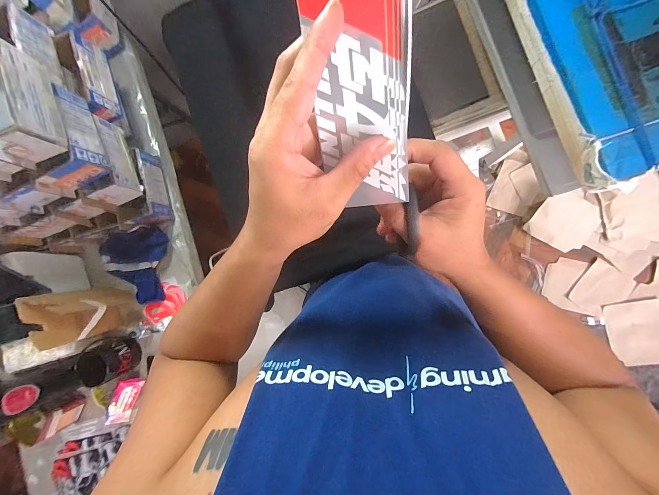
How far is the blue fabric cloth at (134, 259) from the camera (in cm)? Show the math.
Edge pixels: (142, 224), (142, 305)
Physical span ~ 18.9 cm
Span in the image = 305 - 224 = 81 px
Focal length ~ 290 px
Distance from the camera = focal length * physical span / span in the image = 290 * 18.9 / 81 = 67.7 cm
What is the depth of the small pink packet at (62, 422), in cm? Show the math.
Edge pixels: (37, 440), (86, 399)
Physical span ~ 15.0 cm
Span in the image = sqrt((86 - 37)**2 + (440 - 399)**2) = 64 px
Distance from the camera = focal length * physical span / span in the image = 290 * 15.0 / 64 = 68.0 cm
